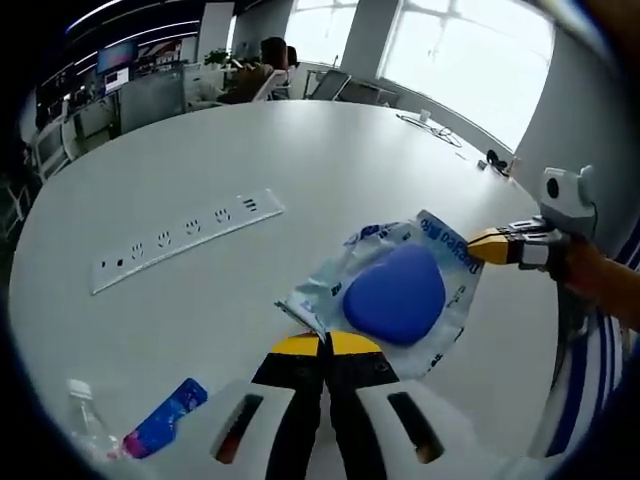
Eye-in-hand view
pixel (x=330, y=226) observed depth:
283 mm
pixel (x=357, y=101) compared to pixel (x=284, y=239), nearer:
pixel (x=284, y=239)
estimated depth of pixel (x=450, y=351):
190 mm
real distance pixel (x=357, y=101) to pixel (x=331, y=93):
1223 mm
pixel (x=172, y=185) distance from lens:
273 mm
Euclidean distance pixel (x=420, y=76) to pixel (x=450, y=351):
2552 mm
